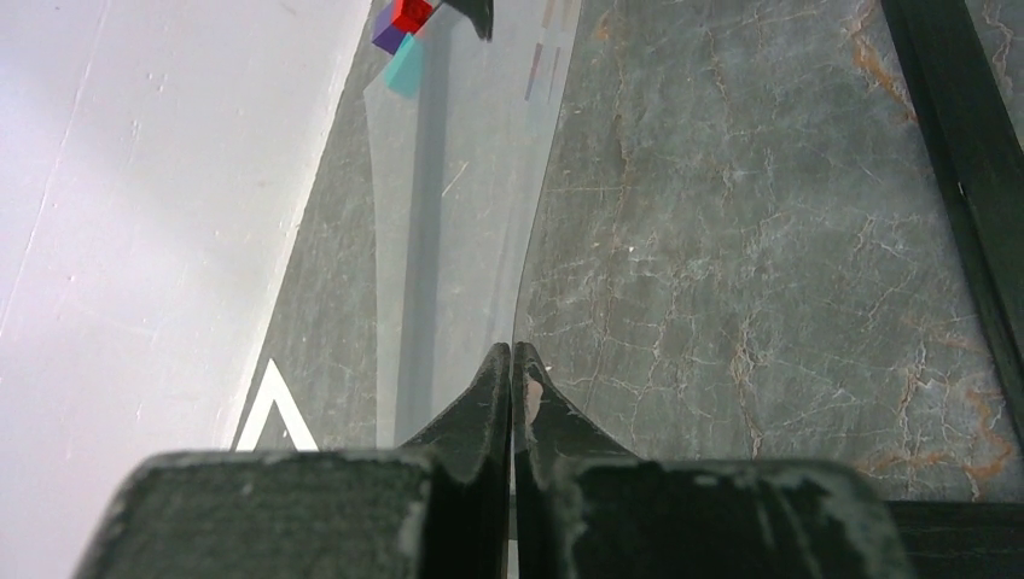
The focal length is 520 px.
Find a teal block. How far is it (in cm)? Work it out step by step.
Pixel: (403, 72)
Endpoints: (394, 91), (422, 46)
Size in pixels = sqrt((422 - 394)^2 + (91 - 46)^2) = 53 px
Real size ≈ 5.3 cm
Distance from the camera = focal length * real size / size in pixels = 520 * 5.3 / 53 = 52.0 cm
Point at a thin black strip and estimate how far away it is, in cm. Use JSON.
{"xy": [972, 144], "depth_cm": 16.2}
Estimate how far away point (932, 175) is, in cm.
18.0
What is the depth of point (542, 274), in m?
0.311
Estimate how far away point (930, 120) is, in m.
0.179
